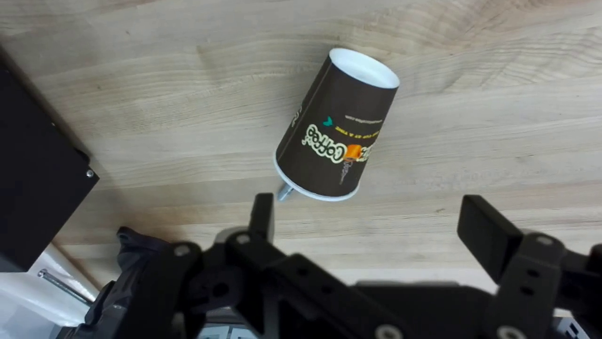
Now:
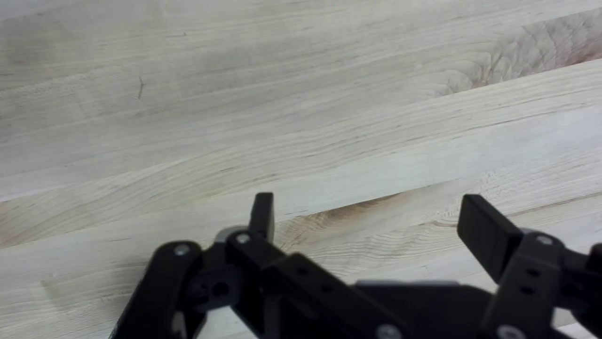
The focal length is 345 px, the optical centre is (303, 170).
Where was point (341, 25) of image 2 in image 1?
out of view
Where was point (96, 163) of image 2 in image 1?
out of view
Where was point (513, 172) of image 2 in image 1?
out of view
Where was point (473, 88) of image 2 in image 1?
out of view
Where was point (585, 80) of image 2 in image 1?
out of view
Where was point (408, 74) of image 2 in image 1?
out of view
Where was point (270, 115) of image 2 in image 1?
out of view
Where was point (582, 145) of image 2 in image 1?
out of view
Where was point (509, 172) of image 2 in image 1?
out of view
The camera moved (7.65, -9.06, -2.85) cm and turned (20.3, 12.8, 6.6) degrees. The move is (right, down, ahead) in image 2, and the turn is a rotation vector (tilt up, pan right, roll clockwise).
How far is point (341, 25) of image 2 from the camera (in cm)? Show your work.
Same point in image 1: out of view, so can't triangulate
Depth ≈ 26.5 cm
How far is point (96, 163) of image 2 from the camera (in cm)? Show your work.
Same point in image 1: out of view, so can't triangulate
Depth ≈ 28.6 cm
